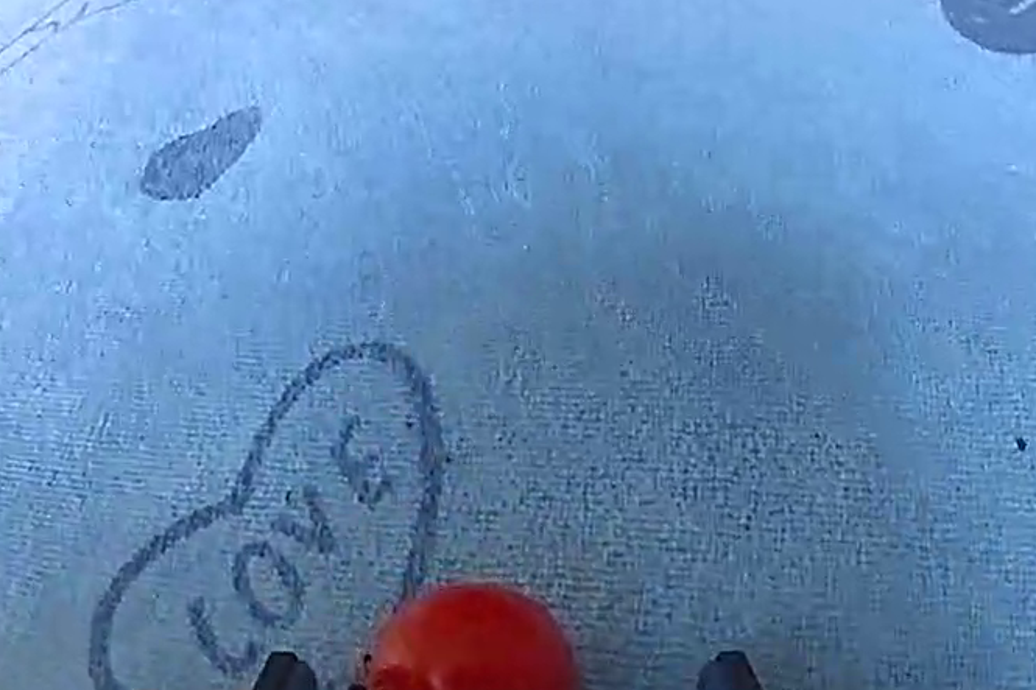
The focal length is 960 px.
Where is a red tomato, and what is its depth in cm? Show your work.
Position in the image: (469, 679)
Edges: (360, 682), (577, 682)
Span in pixels = 577 - 360 = 217 px
Physical span ≈ 2.9 cm
Depth = focal length · physical span / span in pixels = 960 · 2.9 / 217 = 12.8 cm
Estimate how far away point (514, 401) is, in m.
0.168
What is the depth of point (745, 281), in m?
0.173
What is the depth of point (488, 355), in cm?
17.6
